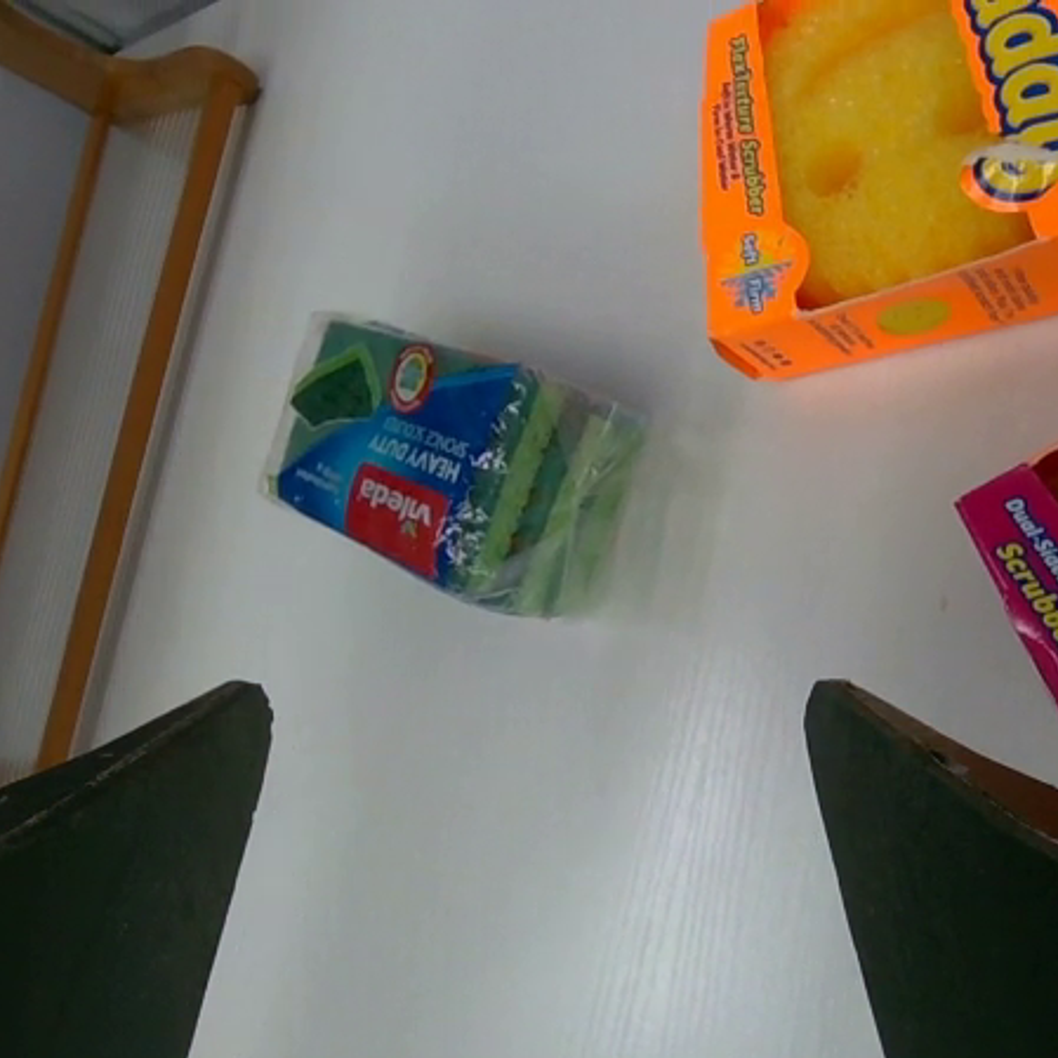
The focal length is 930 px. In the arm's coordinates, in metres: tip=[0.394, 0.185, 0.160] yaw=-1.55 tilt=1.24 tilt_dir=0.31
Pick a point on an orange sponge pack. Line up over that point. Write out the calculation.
Orange sponge pack: pixel (929, 170)
Where the gripper would land: (862, 750)
Error right in the picture: about 0.047 m
Error up in the picture: about 0.139 m
Picture right, in the arm's axes = (cos(yaw), sin(yaw)) = (cos(-1.55), sin(-1.55)) = (0.021, -1.000)
Picture up, in the arm's axes = (-sin(yaw), cos(yaw)) = (1.000, 0.021)
Move = error right * picture right + error up * picture up = 0.047 * (0.021, -1.000) + 0.139 * (1.000, 0.021) = (0.140, -0.044) m
Goal = tip + move = (0.394, 0.185) + (0.140, -0.044) = (0.534, 0.141) m
Distance to move = sqrt(0.140^2 + (-0.044)^2) = 0.147 m
Lined up before the move (within 0.02 m)? 0.147 >= 0.02, so no
